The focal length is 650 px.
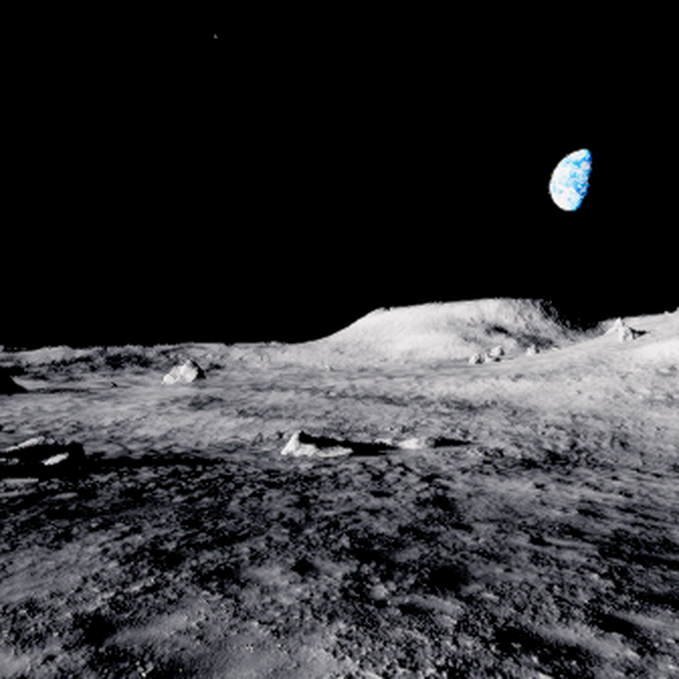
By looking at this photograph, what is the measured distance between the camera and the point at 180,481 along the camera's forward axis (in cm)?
1937

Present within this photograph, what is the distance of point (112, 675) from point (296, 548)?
482 centimetres

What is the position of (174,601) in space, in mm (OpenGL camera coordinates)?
(-1792, -2922, -6960)

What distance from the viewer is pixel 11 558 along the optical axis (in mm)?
9129

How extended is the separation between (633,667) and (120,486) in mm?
15924

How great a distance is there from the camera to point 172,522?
12.1 m

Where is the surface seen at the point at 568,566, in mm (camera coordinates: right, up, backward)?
(3089, -3090, -8154)

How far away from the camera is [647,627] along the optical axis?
5581mm

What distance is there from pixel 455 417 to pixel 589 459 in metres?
21.6

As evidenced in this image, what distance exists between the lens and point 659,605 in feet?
20.6

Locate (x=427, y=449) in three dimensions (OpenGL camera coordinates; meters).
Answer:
(4.83, -6.18, -34.17)

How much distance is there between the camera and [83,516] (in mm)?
12795

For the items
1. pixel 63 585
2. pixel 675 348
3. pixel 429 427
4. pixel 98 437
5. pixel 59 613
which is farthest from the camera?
pixel 675 348

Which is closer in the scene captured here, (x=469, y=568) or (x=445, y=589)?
(x=445, y=589)

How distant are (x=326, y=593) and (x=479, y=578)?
1.96m

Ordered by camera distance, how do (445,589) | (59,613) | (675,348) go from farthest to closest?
(675,348), (445,589), (59,613)

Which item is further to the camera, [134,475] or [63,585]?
[134,475]

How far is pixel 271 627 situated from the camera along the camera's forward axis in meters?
6.03

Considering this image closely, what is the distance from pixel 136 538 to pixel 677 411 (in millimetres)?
44155

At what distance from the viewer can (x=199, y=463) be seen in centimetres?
2698

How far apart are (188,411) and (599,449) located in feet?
152

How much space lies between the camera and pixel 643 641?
5213mm
